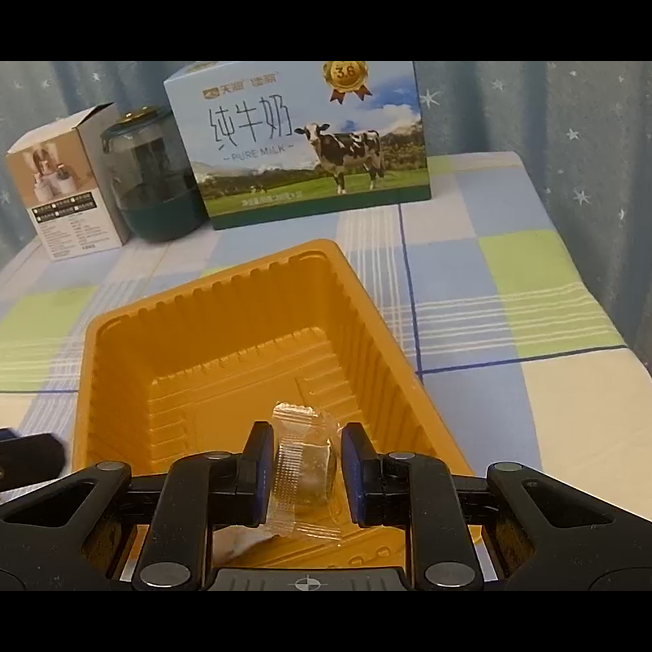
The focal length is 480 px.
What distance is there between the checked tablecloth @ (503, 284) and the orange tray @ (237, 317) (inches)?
9.1
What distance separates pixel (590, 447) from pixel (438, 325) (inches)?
6.3
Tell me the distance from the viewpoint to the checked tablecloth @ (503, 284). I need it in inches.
16.1
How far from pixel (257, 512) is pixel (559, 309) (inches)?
13.8
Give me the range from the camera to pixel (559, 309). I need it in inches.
14.6
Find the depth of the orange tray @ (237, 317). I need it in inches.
15.5
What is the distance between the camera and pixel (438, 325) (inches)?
15.3
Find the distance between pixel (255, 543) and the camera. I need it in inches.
10.5
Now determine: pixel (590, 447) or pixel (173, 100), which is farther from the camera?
pixel (173, 100)
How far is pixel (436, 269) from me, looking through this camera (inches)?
17.5
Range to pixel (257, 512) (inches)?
3.6
